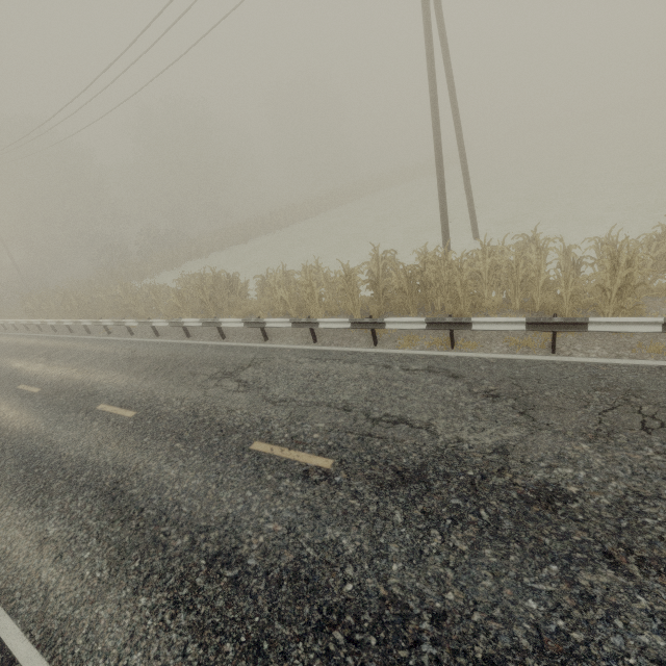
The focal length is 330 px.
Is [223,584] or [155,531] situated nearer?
[223,584]

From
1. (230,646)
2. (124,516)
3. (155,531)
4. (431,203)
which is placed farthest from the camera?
(431,203)

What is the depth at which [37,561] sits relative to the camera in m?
5.38

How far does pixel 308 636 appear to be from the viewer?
3602 mm

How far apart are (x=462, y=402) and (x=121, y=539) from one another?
6133 mm

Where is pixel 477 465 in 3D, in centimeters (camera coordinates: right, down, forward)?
(209, 193, 484)

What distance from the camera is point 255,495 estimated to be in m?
5.35

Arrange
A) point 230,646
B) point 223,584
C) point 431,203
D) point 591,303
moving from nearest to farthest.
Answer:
point 230,646, point 223,584, point 591,303, point 431,203

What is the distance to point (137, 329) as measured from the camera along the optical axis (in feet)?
52.1

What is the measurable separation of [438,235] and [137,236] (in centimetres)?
3143

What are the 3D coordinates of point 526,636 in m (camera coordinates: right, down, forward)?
(1.83, 2.88, 3.16)

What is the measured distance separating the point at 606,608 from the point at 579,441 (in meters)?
2.13

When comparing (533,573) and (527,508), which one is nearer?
(533,573)

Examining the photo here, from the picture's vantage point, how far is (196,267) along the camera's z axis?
29578mm

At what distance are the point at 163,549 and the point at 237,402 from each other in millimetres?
3307

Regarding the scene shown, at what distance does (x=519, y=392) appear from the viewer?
234 inches

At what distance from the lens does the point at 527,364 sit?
662 centimetres

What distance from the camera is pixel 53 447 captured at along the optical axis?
8.09 m

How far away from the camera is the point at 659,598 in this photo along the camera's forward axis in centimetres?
315

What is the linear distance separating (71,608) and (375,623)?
167 inches

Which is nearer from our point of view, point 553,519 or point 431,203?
point 553,519

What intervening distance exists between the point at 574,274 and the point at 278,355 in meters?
8.44
